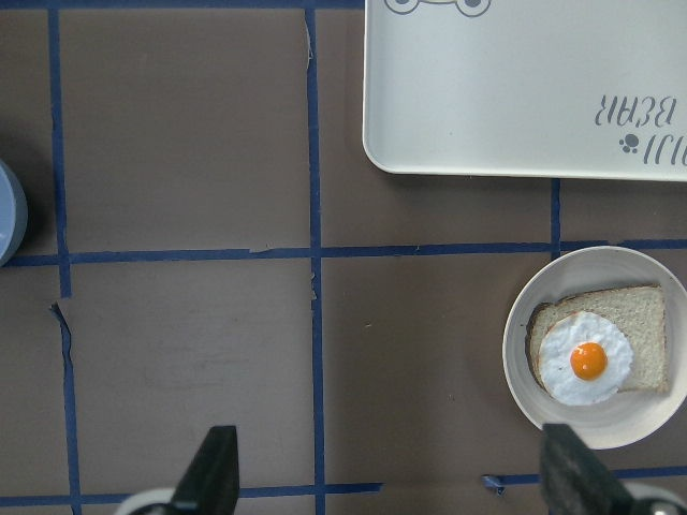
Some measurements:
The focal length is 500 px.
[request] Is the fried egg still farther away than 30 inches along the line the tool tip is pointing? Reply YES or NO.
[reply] NO
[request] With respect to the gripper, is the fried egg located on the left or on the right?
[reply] right
